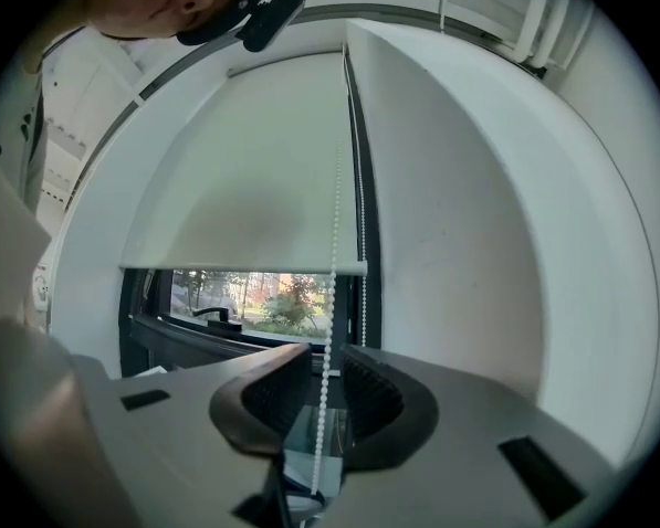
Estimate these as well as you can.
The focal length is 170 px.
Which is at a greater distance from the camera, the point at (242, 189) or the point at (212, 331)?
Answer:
the point at (212, 331)
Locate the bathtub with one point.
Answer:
can't see any bathtub
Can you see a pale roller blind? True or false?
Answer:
true
